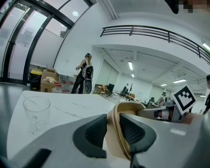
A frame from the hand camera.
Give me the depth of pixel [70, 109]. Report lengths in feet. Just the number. 1.0
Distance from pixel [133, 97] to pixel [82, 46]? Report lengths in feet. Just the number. 16.7
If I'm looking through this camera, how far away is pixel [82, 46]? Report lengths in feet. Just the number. 7.6
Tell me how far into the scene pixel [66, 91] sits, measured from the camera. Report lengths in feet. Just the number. 6.0
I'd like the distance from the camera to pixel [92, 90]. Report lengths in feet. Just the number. 11.9
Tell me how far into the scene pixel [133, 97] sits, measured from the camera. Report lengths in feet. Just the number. 15.6
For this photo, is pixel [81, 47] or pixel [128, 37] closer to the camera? pixel [128, 37]
